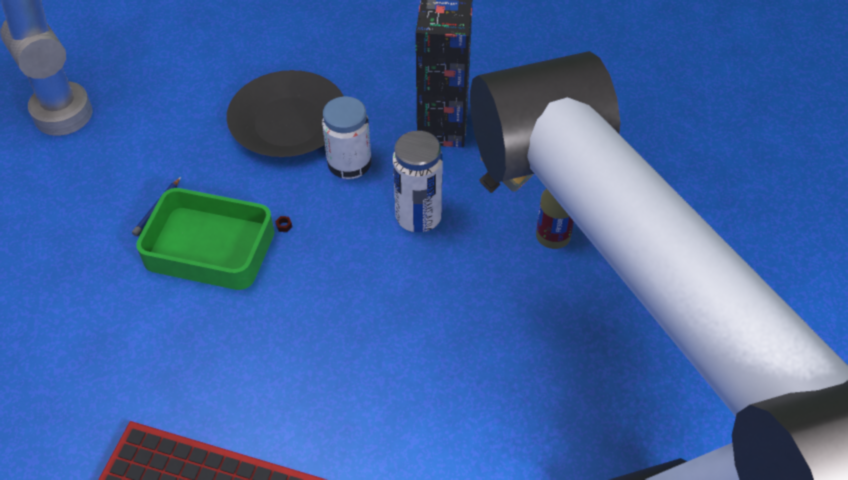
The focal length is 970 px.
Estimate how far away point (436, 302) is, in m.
1.202
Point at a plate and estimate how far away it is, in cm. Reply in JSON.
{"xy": [281, 113], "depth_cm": 139.4}
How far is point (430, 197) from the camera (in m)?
1.210
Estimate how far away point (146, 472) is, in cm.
105.1
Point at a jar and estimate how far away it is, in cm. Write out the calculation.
Pixel: (418, 181)
Edges: (394, 181), (441, 181)
Size in the image = 441 − 394 = 47 px
Real size ≈ 5.8 cm
Distance from the camera = focal length × real size ÷ size in the image = 970 × 5.8 ÷ 47 = 119.7 cm
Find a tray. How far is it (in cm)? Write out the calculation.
Pixel: (206, 238)
Edges: (145, 225), (266, 251)
Size in the image = √((266 − 145)² + (251 − 225)²) = 124 px
Real size ≈ 15.9 cm
Distance from the camera = focal length × real size ÷ size in the image = 970 × 15.9 ÷ 124 = 124.4 cm
